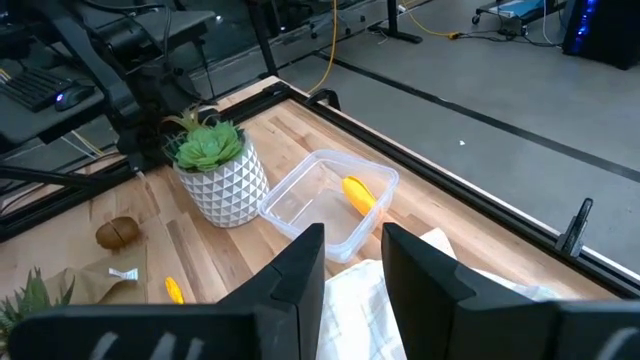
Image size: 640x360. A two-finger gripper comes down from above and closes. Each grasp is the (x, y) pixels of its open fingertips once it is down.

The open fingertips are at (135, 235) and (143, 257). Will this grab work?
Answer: No

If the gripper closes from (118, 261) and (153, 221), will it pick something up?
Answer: No

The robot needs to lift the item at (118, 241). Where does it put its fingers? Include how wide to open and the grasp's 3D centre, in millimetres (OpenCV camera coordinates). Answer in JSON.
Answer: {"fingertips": [[102, 254], [139, 219]], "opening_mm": 81, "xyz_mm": [-365, 100, 574]}

